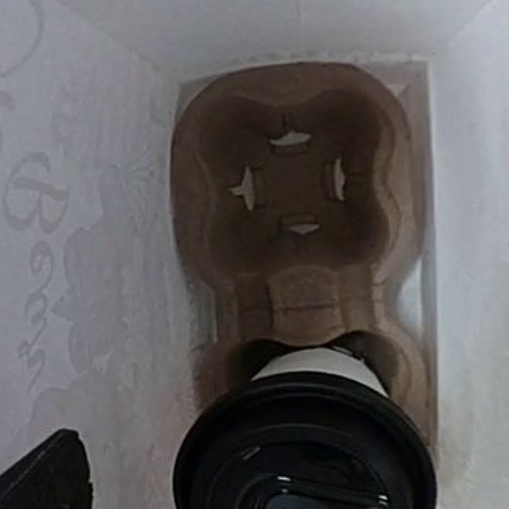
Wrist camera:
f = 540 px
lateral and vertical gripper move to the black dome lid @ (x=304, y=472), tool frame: left 0.4 cm; down 6.3 cm
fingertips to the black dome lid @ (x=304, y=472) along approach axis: 4.3 cm
